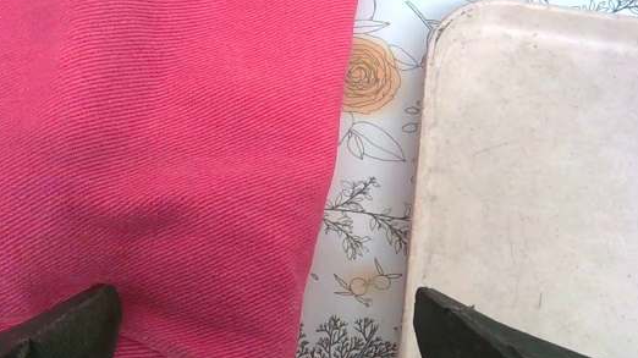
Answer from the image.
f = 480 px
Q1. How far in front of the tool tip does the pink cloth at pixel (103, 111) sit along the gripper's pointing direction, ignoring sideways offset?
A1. Still 40 millimeters.

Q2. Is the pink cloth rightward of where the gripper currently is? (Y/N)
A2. N

